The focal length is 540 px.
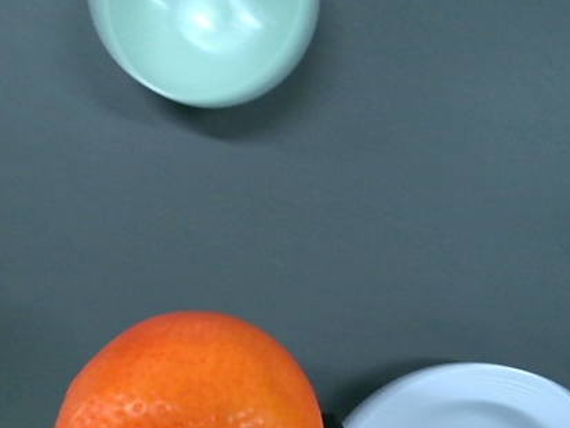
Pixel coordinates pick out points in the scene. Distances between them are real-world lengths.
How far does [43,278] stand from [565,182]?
1.293ft

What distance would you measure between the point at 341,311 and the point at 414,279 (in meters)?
0.059

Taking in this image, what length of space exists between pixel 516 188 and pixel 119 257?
298mm

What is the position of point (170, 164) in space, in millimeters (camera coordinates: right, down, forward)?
(-85, -36, 392)

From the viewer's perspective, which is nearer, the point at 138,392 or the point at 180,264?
the point at 138,392

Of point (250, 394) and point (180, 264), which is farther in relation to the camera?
point (180, 264)

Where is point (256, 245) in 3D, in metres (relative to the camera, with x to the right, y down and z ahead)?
(-0.022, 0.024, 0.399)

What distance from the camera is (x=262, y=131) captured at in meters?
0.394

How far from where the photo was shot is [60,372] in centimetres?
39.4

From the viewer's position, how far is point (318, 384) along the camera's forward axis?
0.409 meters

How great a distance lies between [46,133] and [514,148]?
1.120 feet

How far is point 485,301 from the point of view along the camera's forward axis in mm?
412

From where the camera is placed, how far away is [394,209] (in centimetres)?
40.4

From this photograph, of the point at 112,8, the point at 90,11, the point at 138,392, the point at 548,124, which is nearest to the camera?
the point at 138,392

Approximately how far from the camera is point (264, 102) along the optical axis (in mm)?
392

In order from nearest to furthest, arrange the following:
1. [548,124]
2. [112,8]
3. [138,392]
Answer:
[138,392] → [112,8] → [548,124]

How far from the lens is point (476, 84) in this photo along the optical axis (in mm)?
403

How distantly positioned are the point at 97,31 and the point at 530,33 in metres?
0.307

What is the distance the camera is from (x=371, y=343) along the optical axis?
40.9 centimetres

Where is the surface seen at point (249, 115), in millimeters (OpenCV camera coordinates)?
(-27, -70, 392)

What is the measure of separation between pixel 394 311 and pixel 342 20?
21.4 centimetres

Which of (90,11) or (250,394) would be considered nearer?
(250,394)

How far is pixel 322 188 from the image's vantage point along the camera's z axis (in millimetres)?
400
